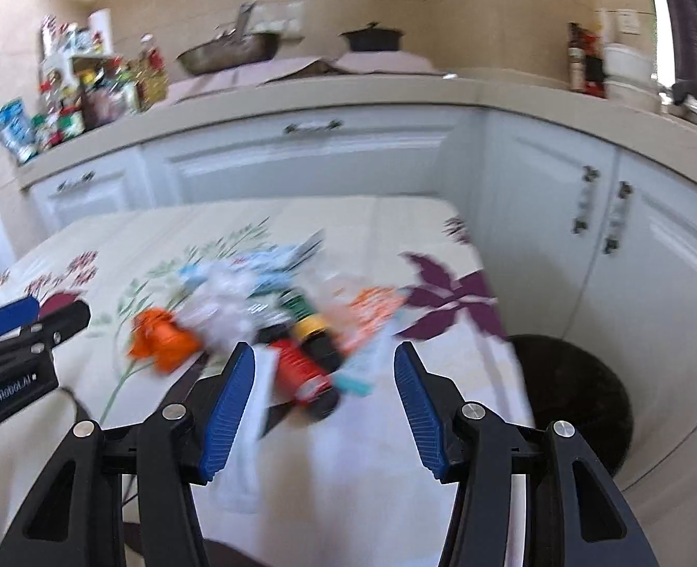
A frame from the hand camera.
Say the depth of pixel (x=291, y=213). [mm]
410 millimetres
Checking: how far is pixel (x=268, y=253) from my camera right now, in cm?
27.8 centimetres
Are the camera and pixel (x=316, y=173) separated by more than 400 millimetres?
Yes
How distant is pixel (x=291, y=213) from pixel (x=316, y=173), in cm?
30.2 centimetres
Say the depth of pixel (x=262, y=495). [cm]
12.8 centimetres
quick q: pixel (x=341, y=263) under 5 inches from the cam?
No
